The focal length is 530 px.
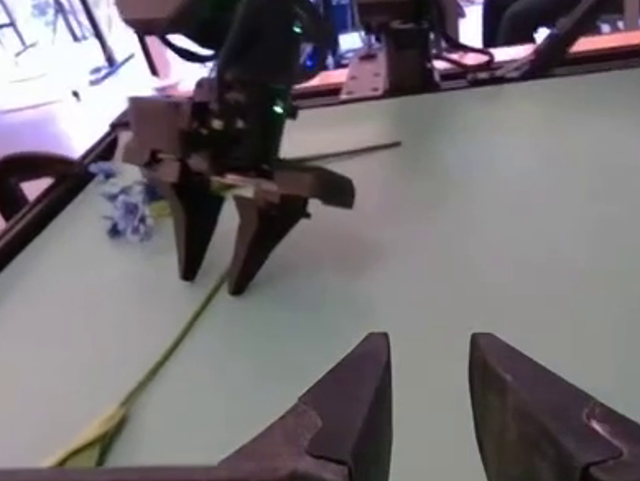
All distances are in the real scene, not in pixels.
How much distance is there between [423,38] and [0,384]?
0.508 m

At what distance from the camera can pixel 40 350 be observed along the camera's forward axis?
389 mm

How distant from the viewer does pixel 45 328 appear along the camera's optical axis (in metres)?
0.408

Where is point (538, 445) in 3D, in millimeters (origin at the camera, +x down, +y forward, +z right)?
(26, 64, 28)

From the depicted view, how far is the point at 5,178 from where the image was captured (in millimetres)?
600

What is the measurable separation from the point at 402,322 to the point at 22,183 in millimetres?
478

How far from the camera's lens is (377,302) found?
0.355 metres

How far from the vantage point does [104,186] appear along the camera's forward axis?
54.7 cm

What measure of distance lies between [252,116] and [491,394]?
0.297m

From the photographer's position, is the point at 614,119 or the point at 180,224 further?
the point at 614,119

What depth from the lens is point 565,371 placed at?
10.88 inches

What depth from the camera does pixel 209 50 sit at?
34.7cm

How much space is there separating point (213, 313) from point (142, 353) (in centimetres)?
5.2

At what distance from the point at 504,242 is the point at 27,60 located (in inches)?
194.84

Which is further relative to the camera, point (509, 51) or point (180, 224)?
point (509, 51)

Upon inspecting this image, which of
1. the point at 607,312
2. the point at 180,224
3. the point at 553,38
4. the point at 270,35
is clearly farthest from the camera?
the point at 553,38

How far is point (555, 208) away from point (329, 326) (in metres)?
0.202

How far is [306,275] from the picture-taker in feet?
1.298

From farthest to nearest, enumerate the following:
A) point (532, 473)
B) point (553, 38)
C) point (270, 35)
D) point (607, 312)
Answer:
point (553, 38)
point (270, 35)
point (607, 312)
point (532, 473)

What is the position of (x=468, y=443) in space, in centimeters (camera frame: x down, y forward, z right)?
(10.2, 25.6, 7.4)

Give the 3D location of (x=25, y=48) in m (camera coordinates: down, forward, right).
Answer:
(-1.478, 4.461, -2.260)

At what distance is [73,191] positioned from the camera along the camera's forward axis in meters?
0.590

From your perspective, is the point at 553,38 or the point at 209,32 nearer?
the point at 209,32
